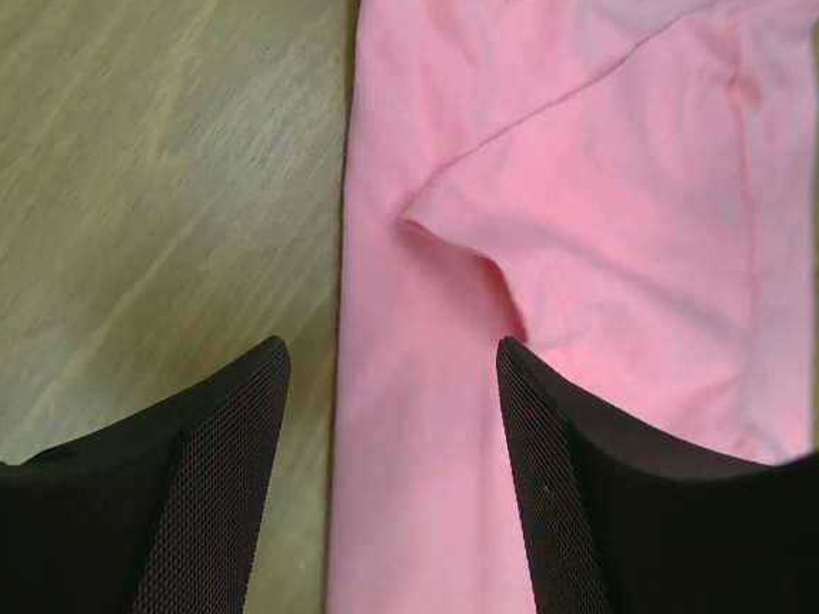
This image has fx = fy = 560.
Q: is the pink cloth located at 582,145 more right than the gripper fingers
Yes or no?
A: yes
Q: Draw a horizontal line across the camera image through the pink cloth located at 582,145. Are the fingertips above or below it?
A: below
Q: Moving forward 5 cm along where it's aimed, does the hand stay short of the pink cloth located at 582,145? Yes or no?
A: yes
